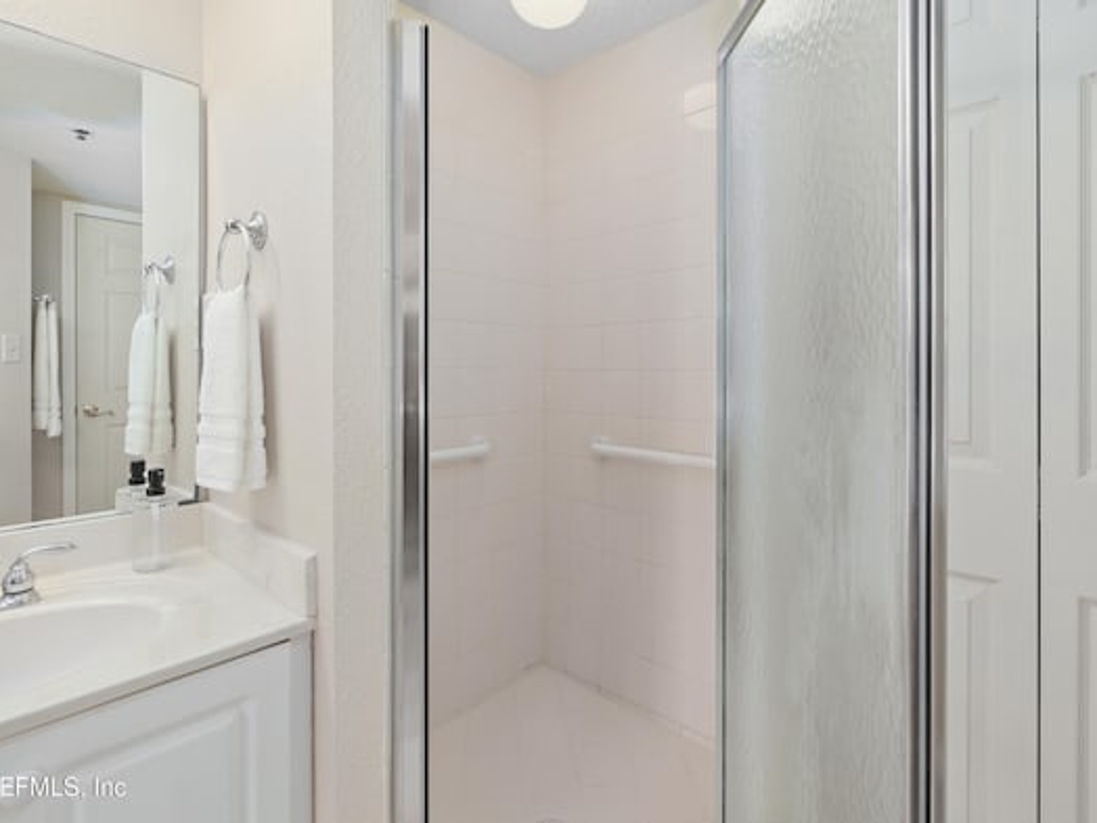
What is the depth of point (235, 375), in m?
1.029
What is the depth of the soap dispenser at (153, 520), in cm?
121.6
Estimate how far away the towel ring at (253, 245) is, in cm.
110.2
